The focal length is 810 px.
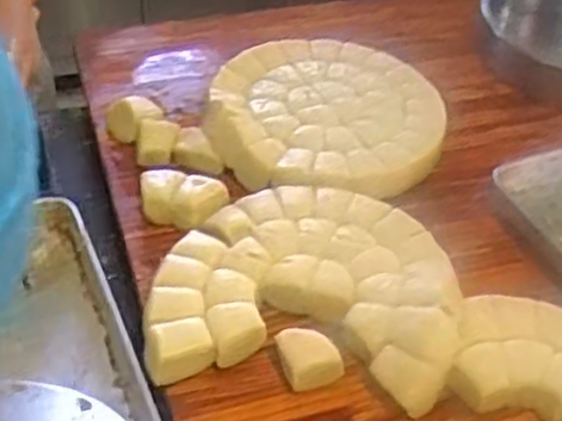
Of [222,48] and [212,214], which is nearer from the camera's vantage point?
[212,214]

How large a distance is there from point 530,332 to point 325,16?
727 mm

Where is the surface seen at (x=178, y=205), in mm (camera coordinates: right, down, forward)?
(-119, -6, 948)

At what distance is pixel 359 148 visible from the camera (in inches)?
40.48

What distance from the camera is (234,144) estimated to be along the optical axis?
101.7 cm

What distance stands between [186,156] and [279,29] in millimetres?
355

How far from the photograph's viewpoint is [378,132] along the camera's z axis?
1045 millimetres

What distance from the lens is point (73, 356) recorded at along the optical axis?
2.835 ft

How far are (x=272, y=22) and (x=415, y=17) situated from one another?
265 mm

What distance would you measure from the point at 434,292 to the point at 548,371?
5.16 inches

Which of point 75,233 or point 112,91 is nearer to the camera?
point 75,233

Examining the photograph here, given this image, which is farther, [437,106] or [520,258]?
[437,106]

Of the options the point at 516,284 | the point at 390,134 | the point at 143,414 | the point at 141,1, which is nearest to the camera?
the point at 143,414

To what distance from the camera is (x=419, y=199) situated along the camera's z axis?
1.05 m

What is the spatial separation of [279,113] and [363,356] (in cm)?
37.6

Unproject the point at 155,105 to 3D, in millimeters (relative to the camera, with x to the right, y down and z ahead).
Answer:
(-168, -141, 1097)

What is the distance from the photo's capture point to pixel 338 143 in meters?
1.02

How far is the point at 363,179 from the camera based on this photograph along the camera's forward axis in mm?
1024

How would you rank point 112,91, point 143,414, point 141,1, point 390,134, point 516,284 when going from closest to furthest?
point 143,414 → point 516,284 → point 390,134 → point 112,91 → point 141,1

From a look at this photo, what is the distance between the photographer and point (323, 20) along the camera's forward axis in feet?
4.45

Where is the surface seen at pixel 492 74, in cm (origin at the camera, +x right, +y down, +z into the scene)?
(32.0, -20.6, 123.0)

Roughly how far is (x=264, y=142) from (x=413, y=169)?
0.19 meters

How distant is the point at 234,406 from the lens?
811 mm
